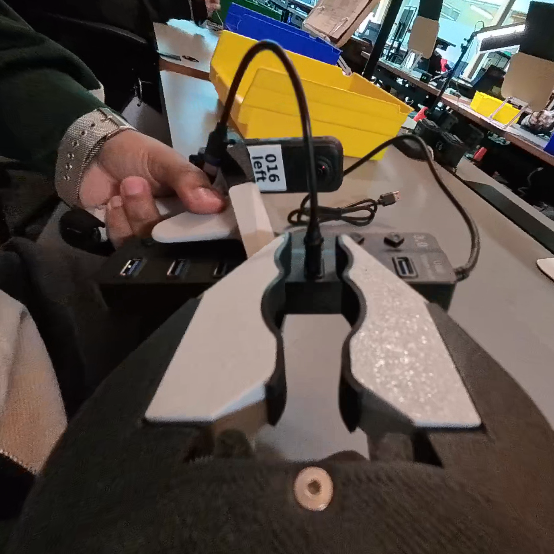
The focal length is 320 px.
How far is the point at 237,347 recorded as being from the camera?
81 millimetres

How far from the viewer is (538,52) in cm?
151.0

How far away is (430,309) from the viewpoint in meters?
0.087

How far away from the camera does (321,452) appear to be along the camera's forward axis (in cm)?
18.3

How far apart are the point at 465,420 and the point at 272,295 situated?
0.199 feet

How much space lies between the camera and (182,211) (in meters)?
0.207

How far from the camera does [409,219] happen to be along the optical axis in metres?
0.440

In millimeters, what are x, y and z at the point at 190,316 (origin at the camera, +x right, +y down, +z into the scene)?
(-23, 10, 92)

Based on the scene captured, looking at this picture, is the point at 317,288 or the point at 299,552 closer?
the point at 299,552

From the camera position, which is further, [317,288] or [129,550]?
[317,288]

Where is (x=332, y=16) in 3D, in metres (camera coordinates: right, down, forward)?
(0.204, -0.927, 1.096)

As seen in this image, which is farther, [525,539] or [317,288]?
[317,288]

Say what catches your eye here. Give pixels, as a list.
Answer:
- plugged cable (307,138)

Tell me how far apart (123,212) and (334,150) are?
160 mm

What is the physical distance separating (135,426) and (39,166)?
243mm

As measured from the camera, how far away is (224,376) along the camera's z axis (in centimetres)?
7.5

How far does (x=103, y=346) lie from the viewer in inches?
11.58

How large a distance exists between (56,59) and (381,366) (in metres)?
0.300
